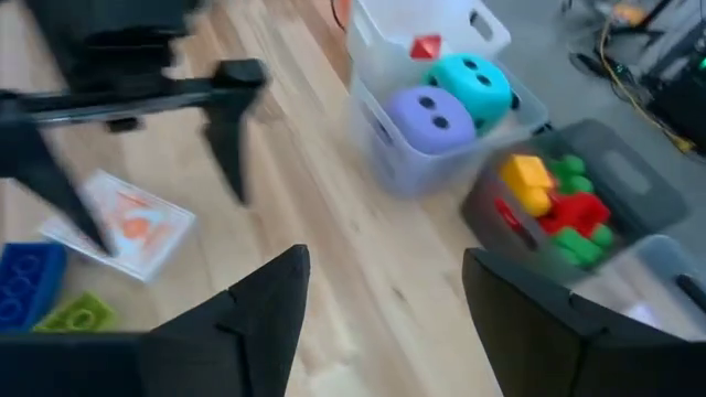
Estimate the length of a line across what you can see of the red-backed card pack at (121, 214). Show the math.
Actual size ≈ 6.8 cm
Edge pixels: (99, 262), (135, 186)
Size in the image = sqrt((135 - 99)^2 + (262 - 186)^2) = 84 px
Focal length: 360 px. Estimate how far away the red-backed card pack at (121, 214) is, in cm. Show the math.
Depth = focal length * actual size / size in the image = 360 * 6.8 / 84 = 29.1 cm
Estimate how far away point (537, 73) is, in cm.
237.7
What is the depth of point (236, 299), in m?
0.07
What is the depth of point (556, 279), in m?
0.31
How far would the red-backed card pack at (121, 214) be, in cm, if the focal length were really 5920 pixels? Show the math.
Depth = focal length * actual size / size in the image = 5920 * 6.8 / 84 = 479.2 cm
